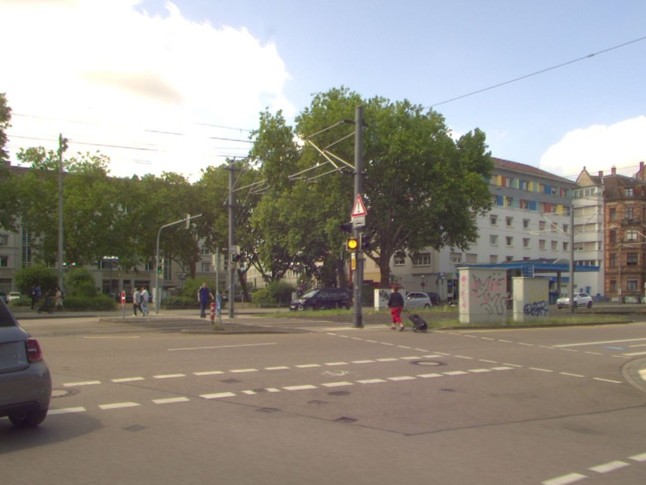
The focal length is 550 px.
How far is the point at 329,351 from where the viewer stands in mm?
13185

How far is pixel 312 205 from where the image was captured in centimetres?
5245

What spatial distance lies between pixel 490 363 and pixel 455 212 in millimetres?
41507

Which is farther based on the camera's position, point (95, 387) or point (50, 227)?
point (50, 227)

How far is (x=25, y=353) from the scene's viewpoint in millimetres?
5370

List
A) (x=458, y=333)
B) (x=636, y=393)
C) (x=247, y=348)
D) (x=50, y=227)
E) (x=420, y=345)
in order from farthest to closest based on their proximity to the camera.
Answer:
(x=50, y=227), (x=458, y=333), (x=420, y=345), (x=247, y=348), (x=636, y=393)

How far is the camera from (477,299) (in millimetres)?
20927

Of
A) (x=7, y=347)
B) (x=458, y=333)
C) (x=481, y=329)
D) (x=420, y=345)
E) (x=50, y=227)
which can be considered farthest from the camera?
(x=50, y=227)

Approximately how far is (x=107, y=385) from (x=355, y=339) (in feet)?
28.7

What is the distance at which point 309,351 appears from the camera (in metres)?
13.1

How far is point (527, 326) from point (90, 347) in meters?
15.8

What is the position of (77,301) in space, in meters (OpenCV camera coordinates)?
(-16.85, 3.92, 37.88)

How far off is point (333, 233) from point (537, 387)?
40.3 meters

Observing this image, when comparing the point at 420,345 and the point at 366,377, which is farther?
the point at 420,345

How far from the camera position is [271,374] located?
31.6 feet

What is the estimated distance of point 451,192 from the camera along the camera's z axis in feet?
169

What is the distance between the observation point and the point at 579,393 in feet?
28.6

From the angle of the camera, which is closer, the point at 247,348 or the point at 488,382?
the point at 488,382

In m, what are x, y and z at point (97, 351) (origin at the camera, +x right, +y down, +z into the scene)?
(-5.15, 2.38, 12.53)

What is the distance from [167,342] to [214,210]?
188 ft

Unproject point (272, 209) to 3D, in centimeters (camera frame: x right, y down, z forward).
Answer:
(-482, -305, 5339)

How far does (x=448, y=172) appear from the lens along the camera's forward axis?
176 ft

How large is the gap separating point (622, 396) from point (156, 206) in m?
67.5
